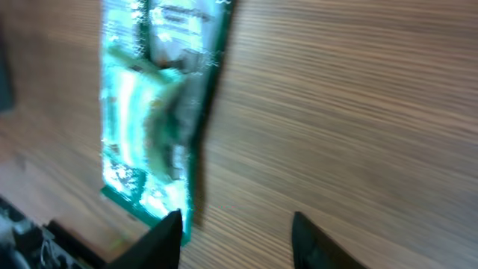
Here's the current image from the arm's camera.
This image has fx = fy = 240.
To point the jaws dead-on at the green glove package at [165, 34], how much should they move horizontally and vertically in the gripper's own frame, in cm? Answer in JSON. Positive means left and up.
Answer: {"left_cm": 5.9, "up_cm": 6.3}
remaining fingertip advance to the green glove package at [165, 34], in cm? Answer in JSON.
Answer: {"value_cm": 14.2}
